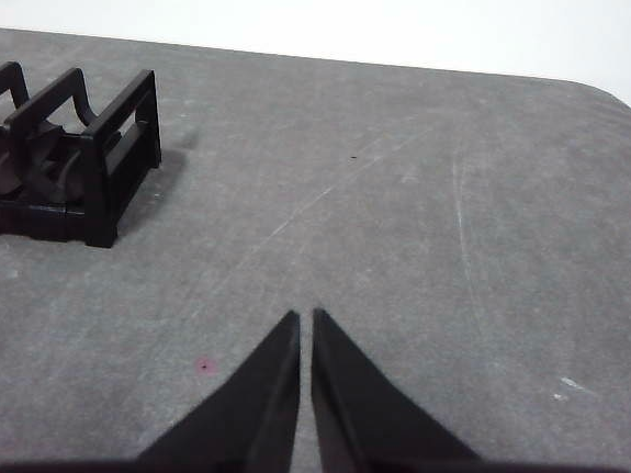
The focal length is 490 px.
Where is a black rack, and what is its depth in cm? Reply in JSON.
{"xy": [25, 177], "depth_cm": 30.3}
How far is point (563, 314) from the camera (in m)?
0.306
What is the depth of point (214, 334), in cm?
26.7
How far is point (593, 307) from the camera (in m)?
0.314
